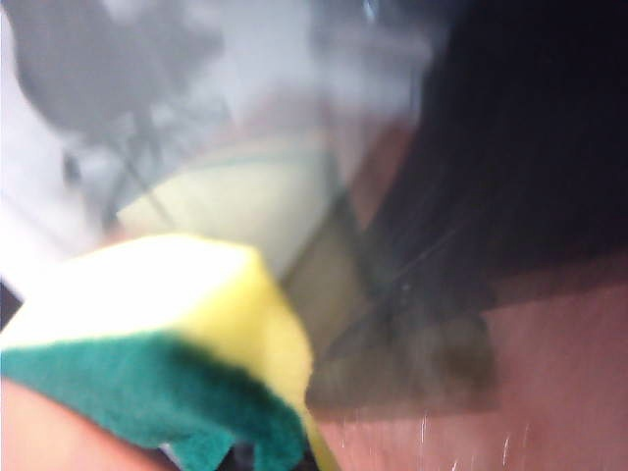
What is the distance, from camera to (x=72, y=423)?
39.2cm

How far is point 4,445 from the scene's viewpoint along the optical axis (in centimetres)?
38.3

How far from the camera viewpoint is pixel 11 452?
37.8 centimetres

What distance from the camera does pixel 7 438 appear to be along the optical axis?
0.387 meters

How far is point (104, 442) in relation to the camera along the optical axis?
0.379 meters

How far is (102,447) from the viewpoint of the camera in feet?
1.233
